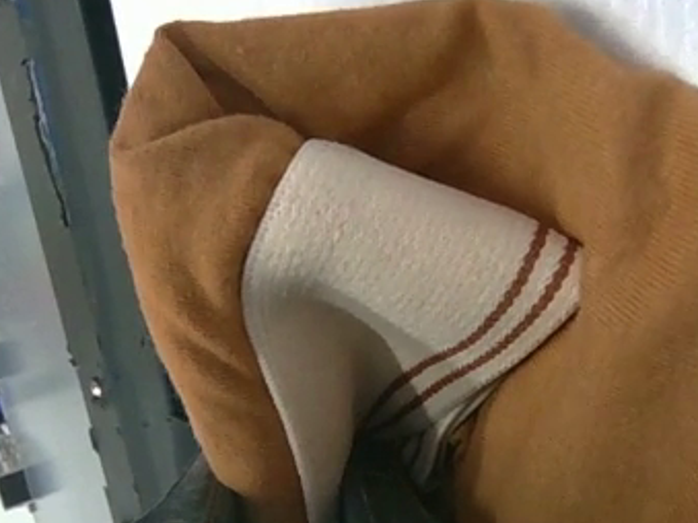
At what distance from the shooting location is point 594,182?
3.64 inches

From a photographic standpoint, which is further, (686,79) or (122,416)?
(122,416)

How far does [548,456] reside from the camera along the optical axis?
9.7 centimetres

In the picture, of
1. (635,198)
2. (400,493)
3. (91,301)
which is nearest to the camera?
(635,198)

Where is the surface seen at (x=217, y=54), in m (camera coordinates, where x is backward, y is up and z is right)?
(-0.104, 0.023, -0.015)

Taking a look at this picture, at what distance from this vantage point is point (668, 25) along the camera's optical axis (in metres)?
0.091

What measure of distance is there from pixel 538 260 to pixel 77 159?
0.242 metres

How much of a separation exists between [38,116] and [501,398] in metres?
0.270

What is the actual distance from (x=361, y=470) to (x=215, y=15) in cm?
10.2

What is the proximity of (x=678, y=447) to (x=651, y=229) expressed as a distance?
0.069 feet

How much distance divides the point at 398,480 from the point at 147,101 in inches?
2.27

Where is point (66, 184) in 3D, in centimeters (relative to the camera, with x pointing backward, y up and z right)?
(-32.9, 2.8, -10.4)

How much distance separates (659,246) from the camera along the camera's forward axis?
0.087 meters

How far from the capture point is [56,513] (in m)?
0.660

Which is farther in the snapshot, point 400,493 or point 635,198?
point 400,493

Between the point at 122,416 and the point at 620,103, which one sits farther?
the point at 122,416

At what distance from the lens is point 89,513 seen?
1.641 feet

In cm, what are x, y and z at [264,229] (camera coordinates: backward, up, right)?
(-9.9, 0.3, -0.9)

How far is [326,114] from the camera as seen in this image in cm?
10.5

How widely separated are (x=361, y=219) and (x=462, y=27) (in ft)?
0.079

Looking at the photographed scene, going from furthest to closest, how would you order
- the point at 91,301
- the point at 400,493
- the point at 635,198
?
the point at 91,301, the point at 400,493, the point at 635,198

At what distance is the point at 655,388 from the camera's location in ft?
0.284

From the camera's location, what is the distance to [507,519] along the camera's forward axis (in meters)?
0.102
